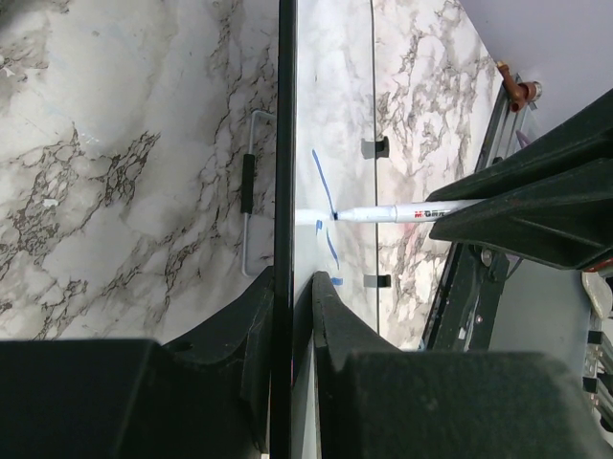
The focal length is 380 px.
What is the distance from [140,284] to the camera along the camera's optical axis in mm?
273

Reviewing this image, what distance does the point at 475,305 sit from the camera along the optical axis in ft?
1.807

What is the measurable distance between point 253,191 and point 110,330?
16.0 cm

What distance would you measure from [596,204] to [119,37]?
12.75 inches

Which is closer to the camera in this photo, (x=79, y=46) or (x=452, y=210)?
(x=452, y=210)

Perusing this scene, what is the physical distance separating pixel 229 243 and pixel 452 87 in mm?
459

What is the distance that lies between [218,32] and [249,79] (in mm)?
47

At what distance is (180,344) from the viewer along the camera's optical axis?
77mm

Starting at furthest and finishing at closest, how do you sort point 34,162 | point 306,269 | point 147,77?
point 147,77 → point 34,162 → point 306,269

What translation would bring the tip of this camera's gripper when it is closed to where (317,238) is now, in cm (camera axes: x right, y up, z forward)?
(1.0, 1.7, 0.0)

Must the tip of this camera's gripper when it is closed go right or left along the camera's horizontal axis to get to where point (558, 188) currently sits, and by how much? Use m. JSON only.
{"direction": "right", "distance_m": 0.114}

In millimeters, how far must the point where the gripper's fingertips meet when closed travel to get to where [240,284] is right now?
183

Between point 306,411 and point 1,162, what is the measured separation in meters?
0.241

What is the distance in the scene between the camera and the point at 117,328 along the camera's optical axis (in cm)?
26.0

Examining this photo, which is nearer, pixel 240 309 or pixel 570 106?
pixel 240 309

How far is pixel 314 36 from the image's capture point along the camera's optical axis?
6.06 inches

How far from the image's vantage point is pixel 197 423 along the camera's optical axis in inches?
2.10

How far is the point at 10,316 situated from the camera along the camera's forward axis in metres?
0.225

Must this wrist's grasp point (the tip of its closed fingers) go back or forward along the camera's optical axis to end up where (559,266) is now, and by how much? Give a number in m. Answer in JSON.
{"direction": "forward", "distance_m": 0.044}

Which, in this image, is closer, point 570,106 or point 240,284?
point 240,284

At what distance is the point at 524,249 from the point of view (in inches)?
7.62

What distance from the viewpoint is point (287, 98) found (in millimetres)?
121

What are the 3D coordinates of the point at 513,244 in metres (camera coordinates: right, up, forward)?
(0.107, -0.005, 0.194)

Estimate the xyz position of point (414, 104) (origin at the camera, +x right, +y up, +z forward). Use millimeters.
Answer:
(144, 178, 512)

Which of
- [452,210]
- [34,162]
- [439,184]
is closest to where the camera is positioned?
[452,210]

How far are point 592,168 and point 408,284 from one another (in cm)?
32.2

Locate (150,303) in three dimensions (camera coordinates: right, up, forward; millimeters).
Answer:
(-117, -51, 276)
